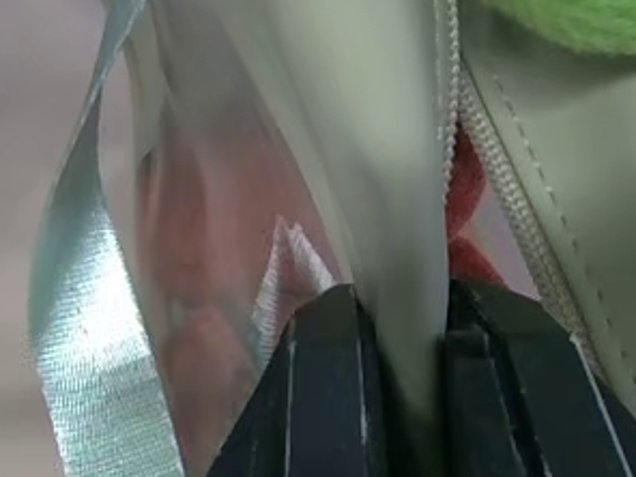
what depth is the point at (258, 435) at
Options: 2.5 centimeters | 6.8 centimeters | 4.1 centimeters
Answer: 6.8 centimeters
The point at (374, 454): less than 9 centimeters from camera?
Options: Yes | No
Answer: Yes
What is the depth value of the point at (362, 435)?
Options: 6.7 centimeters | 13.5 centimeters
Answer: 6.7 centimeters
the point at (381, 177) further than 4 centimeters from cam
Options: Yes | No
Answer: Yes
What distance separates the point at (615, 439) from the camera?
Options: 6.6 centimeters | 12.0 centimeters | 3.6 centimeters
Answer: 6.6 centimeters
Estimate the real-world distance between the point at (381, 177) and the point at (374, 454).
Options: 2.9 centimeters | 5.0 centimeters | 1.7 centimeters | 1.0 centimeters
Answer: 2.9 centimeters
